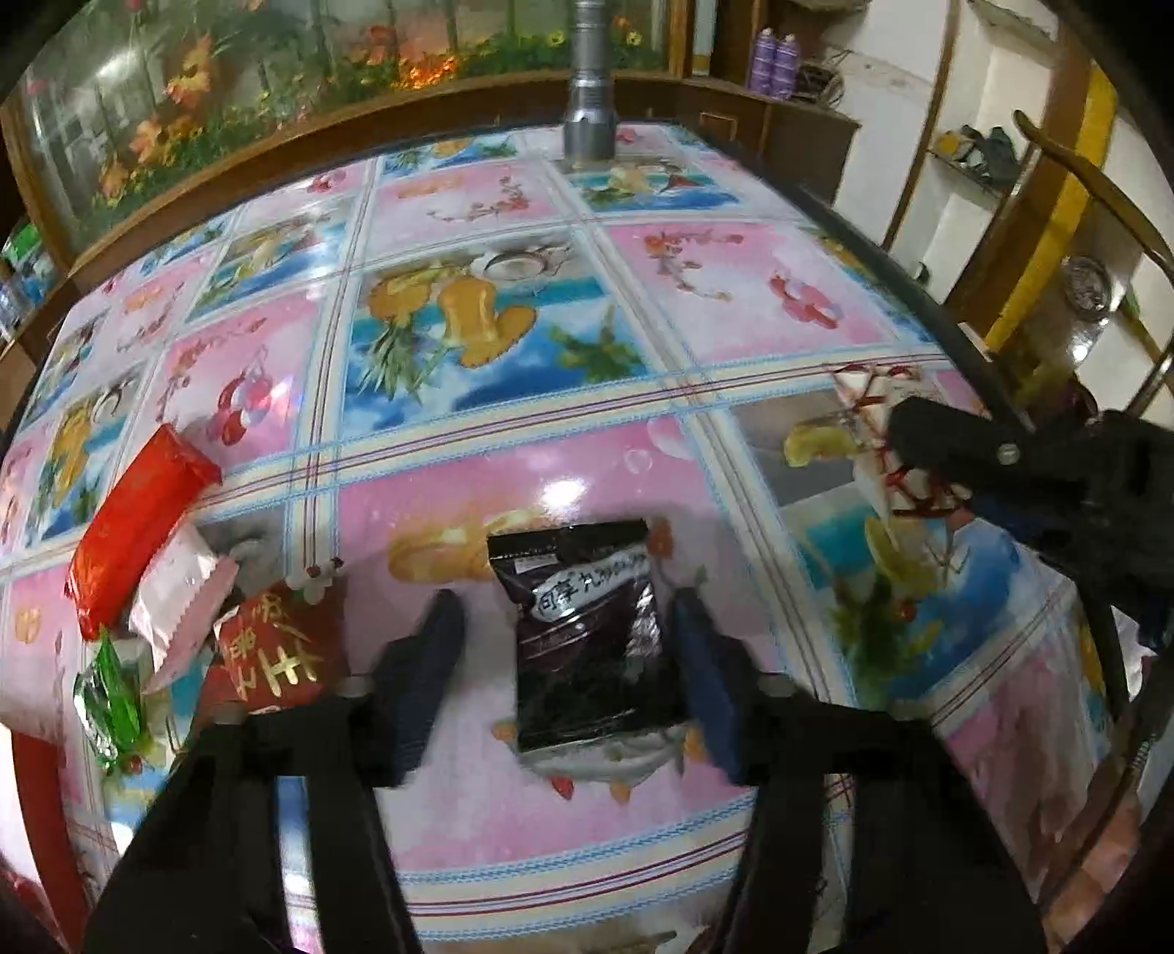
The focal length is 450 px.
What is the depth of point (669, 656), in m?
0.11
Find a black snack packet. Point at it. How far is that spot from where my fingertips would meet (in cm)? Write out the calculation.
Where the fingertips would meet: at (563, 598), depth ≈ 13.1 cm
Black snack packet: at (596, 674), depth ≈ 10.3 cm
Forward = object depth - fingertip depth = 10.3 - 13.1 = -2.8 cm
Right of the fingertips ≈ 0.8 cm
Down from the fingertips ≈ 1.2 cm
Distance = √(forward² + right² + down²) = √((-2.8)² + 0.8² + 1.2²) = 3.1 cm
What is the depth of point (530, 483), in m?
0.15
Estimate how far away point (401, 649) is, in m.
0.09
